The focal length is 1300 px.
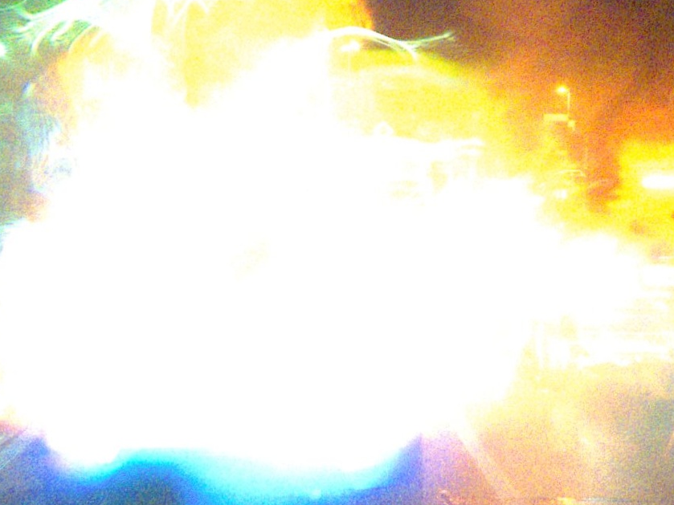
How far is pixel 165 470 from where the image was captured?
5594 millimetres

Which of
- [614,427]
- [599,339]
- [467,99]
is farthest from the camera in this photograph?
[467,99]

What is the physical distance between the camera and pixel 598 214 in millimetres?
9832

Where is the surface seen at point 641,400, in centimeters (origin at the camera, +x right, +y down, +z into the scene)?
(230, 106, 991)

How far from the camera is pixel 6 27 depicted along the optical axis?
14917 mm

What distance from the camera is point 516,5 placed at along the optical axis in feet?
161

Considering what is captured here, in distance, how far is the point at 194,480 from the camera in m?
5.52

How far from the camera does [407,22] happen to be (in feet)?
162

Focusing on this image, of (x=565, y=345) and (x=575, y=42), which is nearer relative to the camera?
(x=565, y=345)

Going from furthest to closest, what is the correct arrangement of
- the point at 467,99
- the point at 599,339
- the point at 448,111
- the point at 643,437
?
the point at 467,99 → the point at 448,111 → the point at 599,339 → the point at 643,437

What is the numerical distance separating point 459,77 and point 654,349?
133ft

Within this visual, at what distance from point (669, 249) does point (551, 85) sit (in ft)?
127

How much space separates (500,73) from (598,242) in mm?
40398

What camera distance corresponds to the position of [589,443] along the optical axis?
838cm

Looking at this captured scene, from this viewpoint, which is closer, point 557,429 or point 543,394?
point 557,429

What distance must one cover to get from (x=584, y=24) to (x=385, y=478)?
145ft

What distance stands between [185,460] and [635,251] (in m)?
5.24

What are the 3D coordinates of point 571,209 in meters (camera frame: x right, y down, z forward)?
(1.78, -0.31, 9.86)

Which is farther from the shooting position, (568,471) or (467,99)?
(467,99)

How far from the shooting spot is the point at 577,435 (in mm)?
8680

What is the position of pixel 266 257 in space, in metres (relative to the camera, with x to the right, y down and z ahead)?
(-0.31, 0.02, 5.64)

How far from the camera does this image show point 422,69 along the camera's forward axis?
1962 inches

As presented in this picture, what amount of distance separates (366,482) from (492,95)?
4494 centimetres
